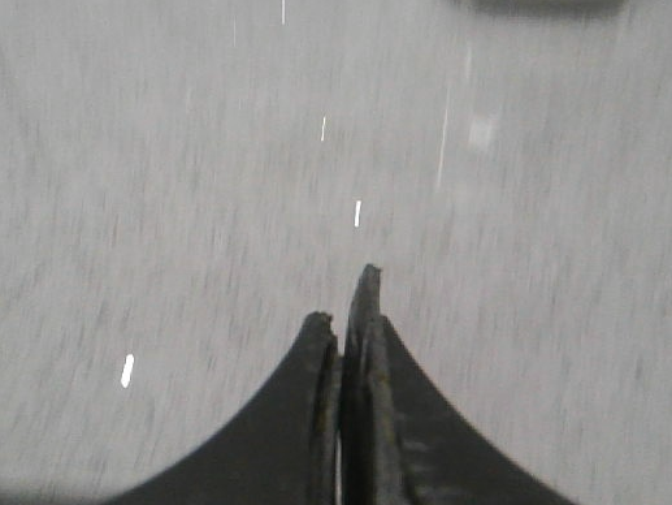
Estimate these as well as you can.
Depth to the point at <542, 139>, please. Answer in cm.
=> Roughly 39.5 cm.
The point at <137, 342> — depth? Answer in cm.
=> Roughly 28.3 cm.
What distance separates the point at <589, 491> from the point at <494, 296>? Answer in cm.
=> Roughly 9.5 cm.
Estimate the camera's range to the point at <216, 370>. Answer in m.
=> Roughly 0.273 m.
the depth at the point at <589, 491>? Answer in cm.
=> Roughly 23.7 cm.
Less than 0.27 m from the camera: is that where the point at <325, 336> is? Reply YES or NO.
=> YES.
